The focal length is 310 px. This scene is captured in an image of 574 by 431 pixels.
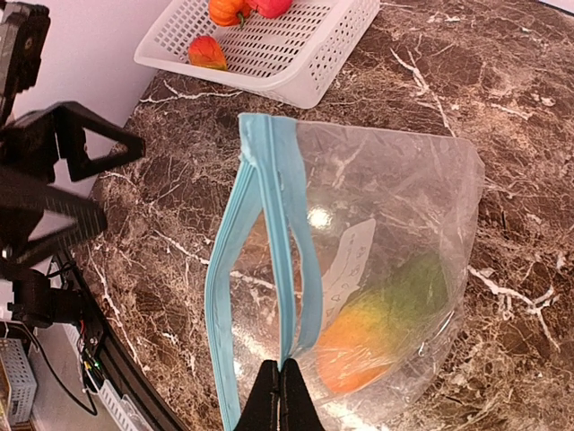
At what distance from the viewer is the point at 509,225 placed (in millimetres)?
220

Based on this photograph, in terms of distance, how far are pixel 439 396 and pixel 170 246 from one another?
36.1 cm

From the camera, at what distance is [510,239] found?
0.217m

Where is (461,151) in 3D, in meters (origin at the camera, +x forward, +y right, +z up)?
(0.256, 0.176, 0.062)

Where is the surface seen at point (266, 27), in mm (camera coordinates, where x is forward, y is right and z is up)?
(426, -19, 299)

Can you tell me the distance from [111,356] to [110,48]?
1.883 feet

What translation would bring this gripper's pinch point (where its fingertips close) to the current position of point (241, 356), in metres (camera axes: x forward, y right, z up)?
(0.214, -0.040, -0.099)

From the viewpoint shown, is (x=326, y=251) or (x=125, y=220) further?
(x=125, y=220)

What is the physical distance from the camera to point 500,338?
0.200 meters

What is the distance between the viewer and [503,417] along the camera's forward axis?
0.175m

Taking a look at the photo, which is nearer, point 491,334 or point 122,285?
point 491,334

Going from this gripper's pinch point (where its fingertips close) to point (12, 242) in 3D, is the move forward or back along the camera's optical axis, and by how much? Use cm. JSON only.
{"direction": "forward", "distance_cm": 2.9}

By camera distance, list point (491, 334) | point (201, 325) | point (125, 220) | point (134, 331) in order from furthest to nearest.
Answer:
point (125, 220) > point (134, 331) > point (201, 325) > point (491, 334)

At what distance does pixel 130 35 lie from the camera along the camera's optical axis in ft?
1.674

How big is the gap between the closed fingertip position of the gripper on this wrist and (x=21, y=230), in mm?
158

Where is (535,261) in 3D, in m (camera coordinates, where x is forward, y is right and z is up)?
(0.200, 0.223, -0.039)

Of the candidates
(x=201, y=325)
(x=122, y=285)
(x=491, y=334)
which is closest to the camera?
(x=491, y=334)

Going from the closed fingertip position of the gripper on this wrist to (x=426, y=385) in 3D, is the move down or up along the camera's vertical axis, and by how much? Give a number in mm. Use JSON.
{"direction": "down", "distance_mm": 95}

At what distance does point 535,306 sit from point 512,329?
0.096 feet

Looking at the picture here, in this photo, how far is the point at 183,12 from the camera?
42.9 cm

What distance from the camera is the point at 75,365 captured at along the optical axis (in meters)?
0.452

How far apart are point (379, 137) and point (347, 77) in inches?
3.81

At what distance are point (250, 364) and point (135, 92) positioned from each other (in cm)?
57.6

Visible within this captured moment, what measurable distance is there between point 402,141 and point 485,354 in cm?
21.5

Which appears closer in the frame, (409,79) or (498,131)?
(498,131)

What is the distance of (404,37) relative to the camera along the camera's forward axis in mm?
316

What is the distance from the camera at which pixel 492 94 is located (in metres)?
0.250
